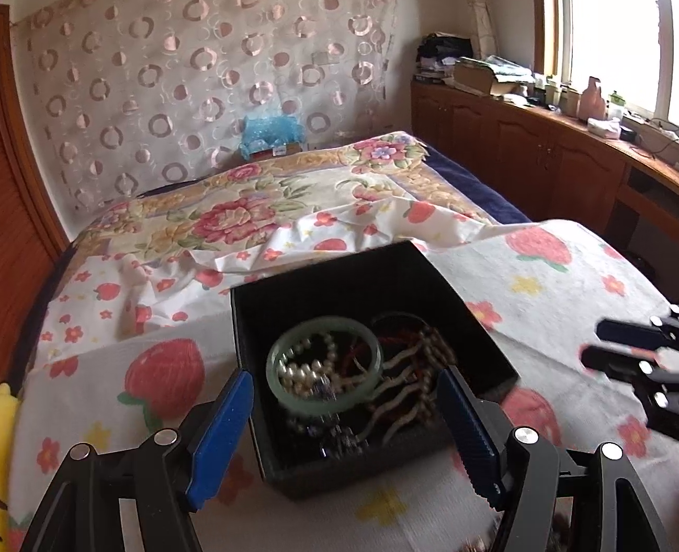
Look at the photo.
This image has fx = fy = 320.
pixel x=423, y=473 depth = 6.0 in
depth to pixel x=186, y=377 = 8.4 in
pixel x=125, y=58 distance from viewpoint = 46.5 in
